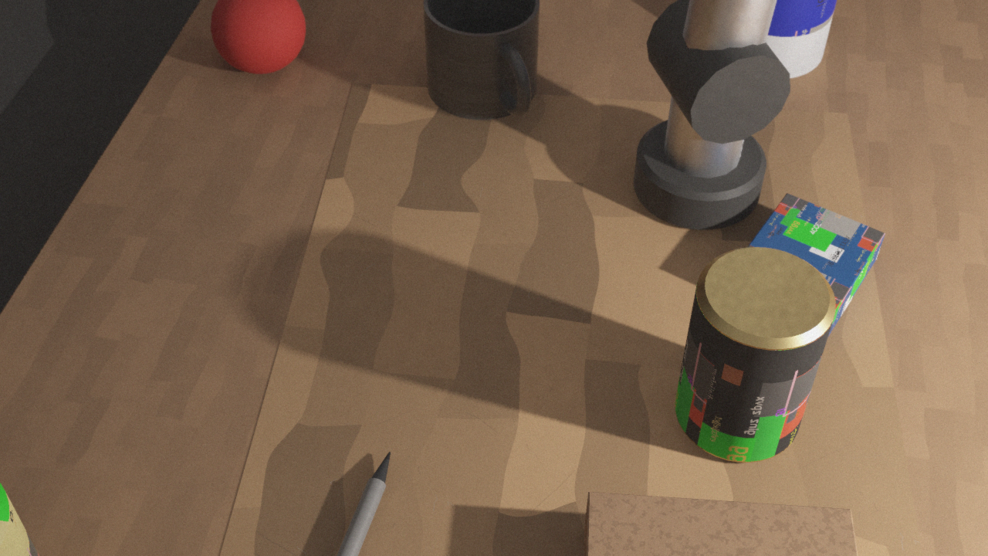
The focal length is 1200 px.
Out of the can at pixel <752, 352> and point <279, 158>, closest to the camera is the can at pixel <752, 352>.
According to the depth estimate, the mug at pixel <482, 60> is 871 mm from the camera.
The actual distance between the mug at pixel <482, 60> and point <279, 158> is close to 164 mm.
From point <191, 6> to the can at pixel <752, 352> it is 904 mm.
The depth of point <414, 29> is 992 mm.
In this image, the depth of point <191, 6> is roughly 1321 mm.
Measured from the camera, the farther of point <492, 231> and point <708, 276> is point <492, 231>.
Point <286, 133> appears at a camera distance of 901 mm.
